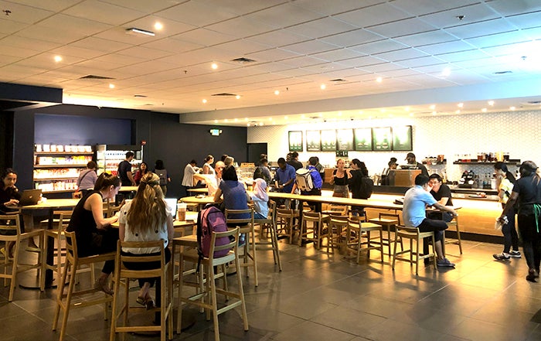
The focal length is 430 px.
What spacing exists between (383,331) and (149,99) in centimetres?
932

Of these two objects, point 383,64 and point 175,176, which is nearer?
point 383,64

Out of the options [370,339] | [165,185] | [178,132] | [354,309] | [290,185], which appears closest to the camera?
[370,339]

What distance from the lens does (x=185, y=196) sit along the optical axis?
15.7 m

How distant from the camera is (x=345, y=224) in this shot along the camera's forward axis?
727cm

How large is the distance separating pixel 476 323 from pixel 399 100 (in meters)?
6.58

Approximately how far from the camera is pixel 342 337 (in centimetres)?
397

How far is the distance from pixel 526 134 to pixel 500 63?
492cm

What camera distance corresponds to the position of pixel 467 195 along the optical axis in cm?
981

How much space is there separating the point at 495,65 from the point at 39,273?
24.7 feet

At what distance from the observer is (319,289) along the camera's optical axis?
214 inches

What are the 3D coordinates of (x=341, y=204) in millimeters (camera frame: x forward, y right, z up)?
(7660, 1249, -601)

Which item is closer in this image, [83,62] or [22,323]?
[22,323]

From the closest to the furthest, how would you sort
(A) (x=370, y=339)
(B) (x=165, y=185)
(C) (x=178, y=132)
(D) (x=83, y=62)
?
(A) (x=370, y=339) < (D) (x=83, y=62) < (B) (x=165, y=185) < (C) (x=178, y=132)

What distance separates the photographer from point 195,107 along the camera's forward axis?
13.6 metres

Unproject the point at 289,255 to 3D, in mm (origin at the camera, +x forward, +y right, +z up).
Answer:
(7332, 320, -1438)

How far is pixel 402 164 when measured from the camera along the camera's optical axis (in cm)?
1309

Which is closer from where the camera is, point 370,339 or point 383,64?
point 370,339

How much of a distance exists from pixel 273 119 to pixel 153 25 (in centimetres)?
922

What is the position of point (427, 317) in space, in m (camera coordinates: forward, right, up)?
(4.47, 1.62, -1.51)

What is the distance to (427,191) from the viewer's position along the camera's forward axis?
6.45 meters

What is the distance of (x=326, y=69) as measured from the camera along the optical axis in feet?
24.6

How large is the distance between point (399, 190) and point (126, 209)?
7.93 m
